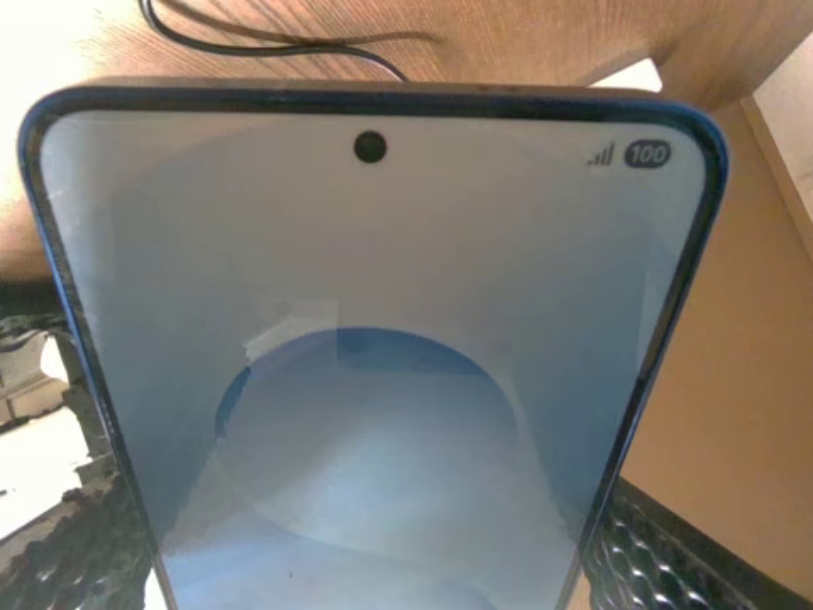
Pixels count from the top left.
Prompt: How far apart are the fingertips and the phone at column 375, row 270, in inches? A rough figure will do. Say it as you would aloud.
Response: Two inches

